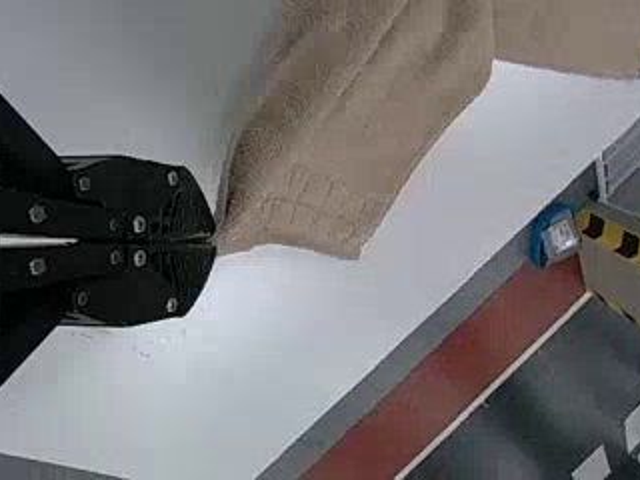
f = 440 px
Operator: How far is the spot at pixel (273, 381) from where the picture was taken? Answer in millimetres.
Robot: roughly 506 mm
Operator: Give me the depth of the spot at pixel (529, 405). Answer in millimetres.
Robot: roughly 3258 mm
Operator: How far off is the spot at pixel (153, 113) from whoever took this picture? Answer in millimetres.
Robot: roughly 320 mm
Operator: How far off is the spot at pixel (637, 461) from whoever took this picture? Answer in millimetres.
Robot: roughly 7049 mm
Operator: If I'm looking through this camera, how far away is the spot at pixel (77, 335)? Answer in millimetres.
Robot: roughly 372 mm
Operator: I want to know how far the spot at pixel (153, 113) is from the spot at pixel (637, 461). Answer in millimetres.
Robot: roughly 9638 mm
